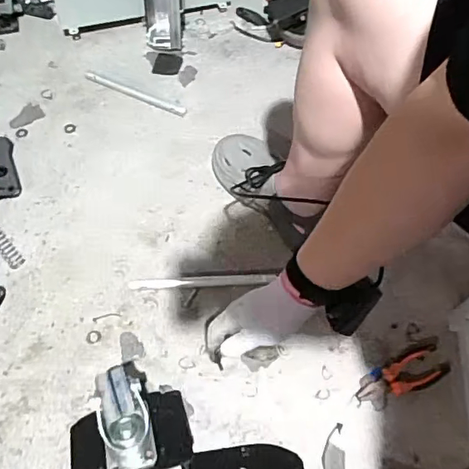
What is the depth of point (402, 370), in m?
0.752
